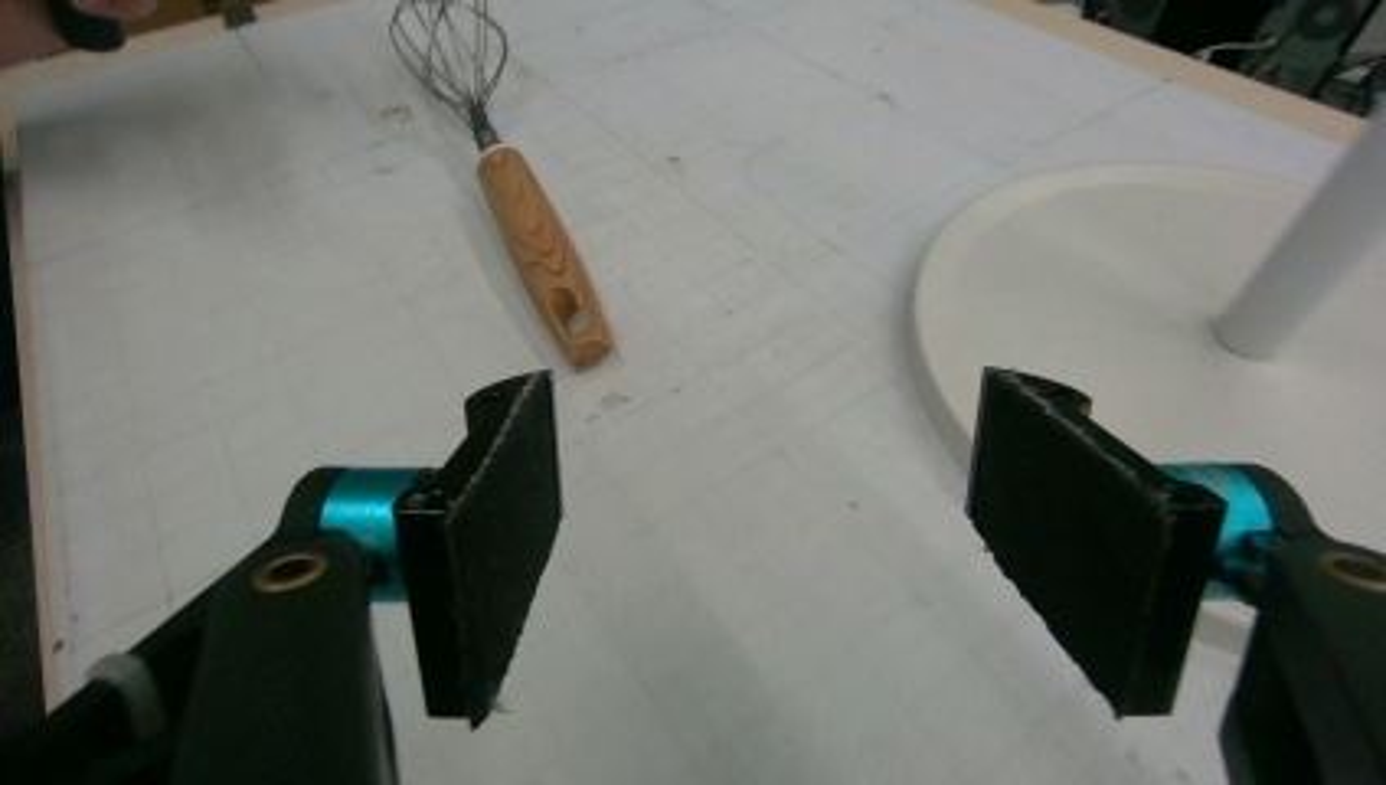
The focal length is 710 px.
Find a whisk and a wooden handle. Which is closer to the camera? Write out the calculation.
Whisk: pixel (449, 40), depth ~ 42.9 cm
Wooden handle: pixel (547, 260), depth ~ 25.4 cm
Comparison: 25.4 < 42.9
Closer: wooden handle
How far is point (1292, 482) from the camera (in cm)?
19.1
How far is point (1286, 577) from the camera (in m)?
0.063
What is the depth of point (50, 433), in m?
0.234
